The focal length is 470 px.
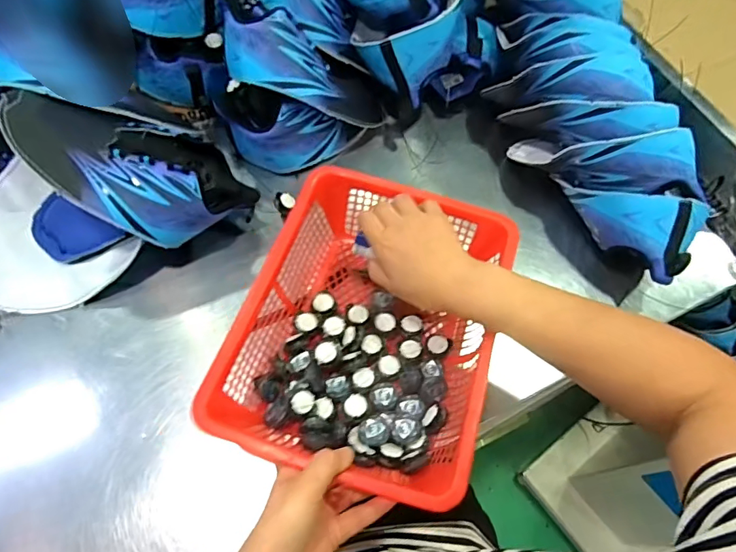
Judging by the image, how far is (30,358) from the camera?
480 millimetres

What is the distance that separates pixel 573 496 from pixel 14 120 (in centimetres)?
123.2

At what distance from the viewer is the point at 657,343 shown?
0.333 metres

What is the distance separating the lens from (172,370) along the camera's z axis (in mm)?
483

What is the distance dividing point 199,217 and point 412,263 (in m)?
0.229

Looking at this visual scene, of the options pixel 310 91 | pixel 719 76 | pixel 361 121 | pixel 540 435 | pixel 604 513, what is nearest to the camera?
pixel 310 91

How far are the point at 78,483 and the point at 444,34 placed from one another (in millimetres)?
603

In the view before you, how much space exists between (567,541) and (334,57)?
3.679 ft

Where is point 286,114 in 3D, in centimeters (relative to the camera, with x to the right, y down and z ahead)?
(-9.2, -18.0, 56.2)

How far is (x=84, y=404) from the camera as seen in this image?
1.496ft

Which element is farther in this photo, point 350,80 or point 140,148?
point 350,80

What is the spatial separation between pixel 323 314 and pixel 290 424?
4.60 inches

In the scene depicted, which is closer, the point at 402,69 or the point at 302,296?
the point at 302,296

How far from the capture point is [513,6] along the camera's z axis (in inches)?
24.71

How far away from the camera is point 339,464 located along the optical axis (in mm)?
346

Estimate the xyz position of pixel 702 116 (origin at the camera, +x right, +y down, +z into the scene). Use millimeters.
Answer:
(404, -190, 578)

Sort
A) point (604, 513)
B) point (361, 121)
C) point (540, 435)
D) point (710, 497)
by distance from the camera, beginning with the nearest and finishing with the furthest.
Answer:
point (710, 497)
point (361, 121)
point (604, 513)
point (540, 435)

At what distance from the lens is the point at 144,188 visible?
1.550ft

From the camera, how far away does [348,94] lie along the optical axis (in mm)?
623

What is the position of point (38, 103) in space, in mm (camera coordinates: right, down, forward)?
(-311, -160, 474)

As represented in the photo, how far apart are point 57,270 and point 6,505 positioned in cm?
23.4

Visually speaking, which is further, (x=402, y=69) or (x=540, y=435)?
(x=540, y=435)

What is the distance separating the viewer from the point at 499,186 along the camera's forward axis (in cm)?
61.7
